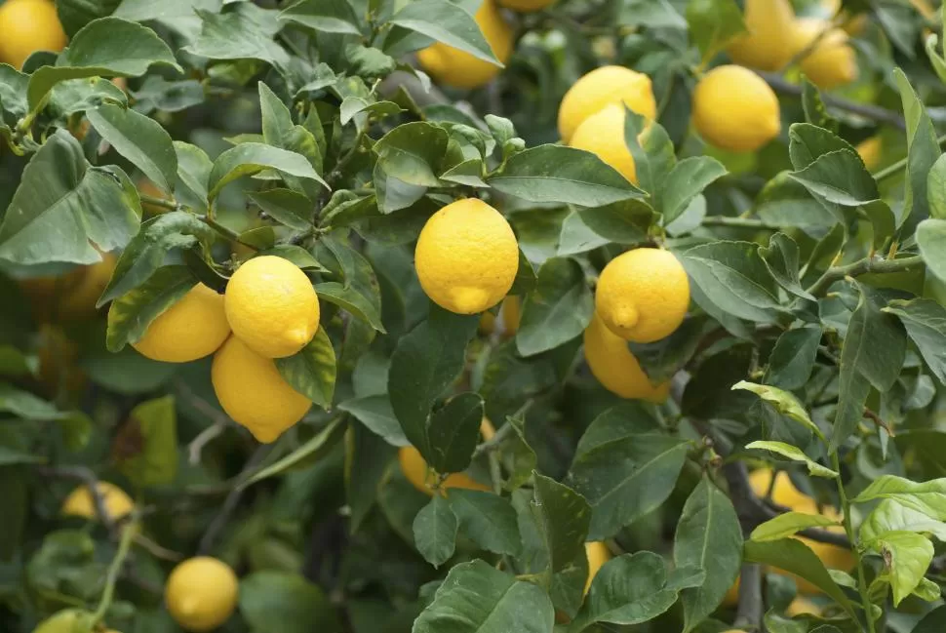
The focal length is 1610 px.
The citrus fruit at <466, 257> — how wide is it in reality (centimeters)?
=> 6.2 cm.
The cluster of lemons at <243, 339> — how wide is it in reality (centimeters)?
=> 10.0 cm.
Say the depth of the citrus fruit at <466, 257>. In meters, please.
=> 0.954 m.
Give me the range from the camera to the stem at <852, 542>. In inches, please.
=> 38.4 in.
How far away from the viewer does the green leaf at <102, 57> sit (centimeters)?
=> 101.3 cm.
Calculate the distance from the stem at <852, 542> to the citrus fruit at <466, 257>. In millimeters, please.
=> 292 mm.
